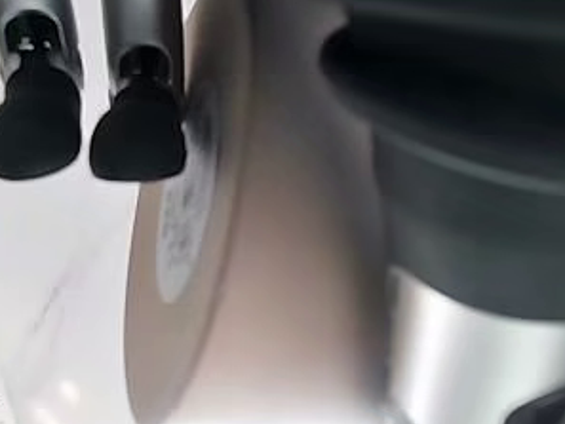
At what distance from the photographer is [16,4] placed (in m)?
0.11

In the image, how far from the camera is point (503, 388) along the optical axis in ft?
0.25

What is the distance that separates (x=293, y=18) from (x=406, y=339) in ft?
0.17

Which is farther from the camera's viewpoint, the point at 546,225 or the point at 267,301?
the point at 267,301

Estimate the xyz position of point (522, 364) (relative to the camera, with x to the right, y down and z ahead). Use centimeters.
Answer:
(2.9, 1.8, 7.3)

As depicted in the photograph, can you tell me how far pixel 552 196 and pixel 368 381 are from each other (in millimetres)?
45

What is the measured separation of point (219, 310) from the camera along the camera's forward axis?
8.7cm

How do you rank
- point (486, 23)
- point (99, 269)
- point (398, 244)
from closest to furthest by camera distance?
point (486, 23) → point (398, 244) → point (99, 269)

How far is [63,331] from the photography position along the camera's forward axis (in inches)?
33.09

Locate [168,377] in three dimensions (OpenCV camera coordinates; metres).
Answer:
(-0.020, 0.028, 0.100)

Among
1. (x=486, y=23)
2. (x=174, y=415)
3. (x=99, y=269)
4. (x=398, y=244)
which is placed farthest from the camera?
(x=99, y=269)

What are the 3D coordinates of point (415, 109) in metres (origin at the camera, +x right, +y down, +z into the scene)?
(0.013, -0.010, 0.058)

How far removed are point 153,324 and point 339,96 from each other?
6.9cm

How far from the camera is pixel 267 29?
9.2 cm

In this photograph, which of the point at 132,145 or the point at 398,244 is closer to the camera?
the point at 398,244

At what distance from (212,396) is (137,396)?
0.03 m

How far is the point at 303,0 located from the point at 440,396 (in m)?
0.06

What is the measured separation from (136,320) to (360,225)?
0.07 meters

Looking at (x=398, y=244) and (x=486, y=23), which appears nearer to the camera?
(x=486, y=23)

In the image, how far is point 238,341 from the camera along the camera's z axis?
8.8cm

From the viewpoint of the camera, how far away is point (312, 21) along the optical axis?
0.09m

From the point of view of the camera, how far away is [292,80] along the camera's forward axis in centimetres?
9.0

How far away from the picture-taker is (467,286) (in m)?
0.07
